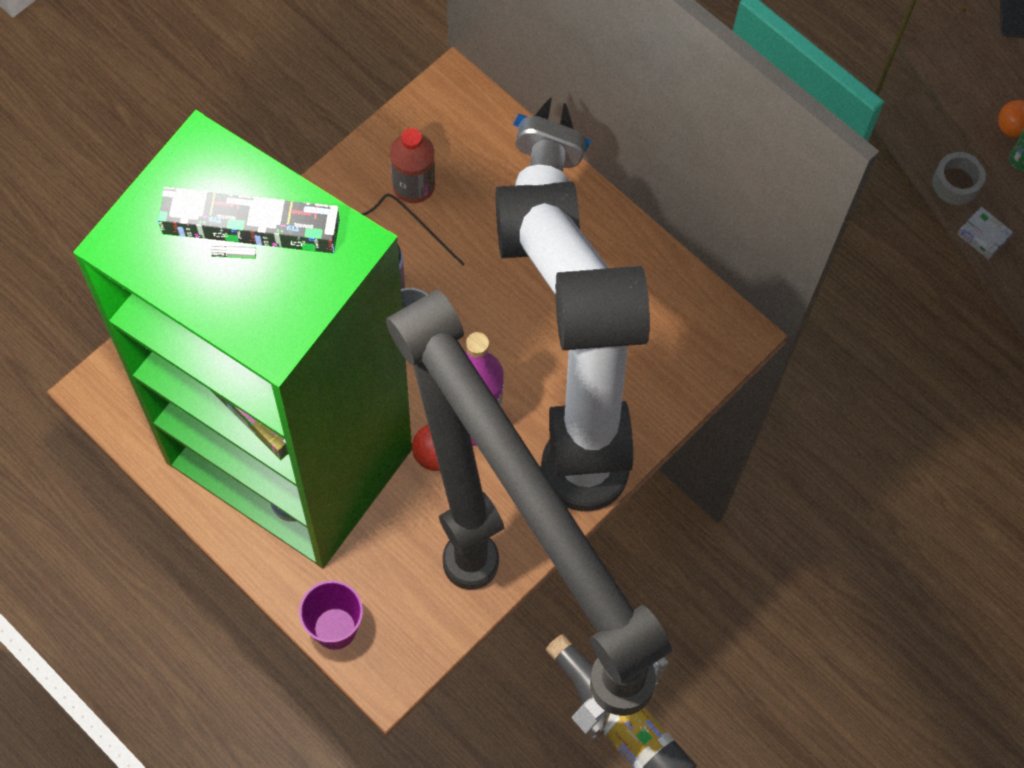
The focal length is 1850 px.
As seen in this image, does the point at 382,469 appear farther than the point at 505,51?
No

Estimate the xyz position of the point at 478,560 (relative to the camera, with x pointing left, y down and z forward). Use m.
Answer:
(0.047, 0.248, 2.597)

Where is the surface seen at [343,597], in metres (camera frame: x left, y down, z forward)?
(0.238, 0.301, 2.607)

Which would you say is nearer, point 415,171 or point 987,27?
point 415,171

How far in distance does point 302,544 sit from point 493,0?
862mm

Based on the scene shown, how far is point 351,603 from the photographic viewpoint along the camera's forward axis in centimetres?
260.5

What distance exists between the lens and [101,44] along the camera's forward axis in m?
4.054

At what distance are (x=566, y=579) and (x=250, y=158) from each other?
604 millimetres

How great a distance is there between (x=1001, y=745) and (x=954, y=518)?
0.456m

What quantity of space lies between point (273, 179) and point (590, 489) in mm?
796

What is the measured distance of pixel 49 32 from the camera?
406.2 cm

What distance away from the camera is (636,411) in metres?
2.781

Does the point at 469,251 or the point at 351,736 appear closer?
the point at 469,251

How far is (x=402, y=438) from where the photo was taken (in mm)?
2655

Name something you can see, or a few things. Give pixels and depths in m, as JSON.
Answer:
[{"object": "bottle", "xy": [412, 166], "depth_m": 2.803}]

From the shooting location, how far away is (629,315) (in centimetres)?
229.9

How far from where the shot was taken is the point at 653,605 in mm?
3608

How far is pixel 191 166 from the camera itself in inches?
83.59
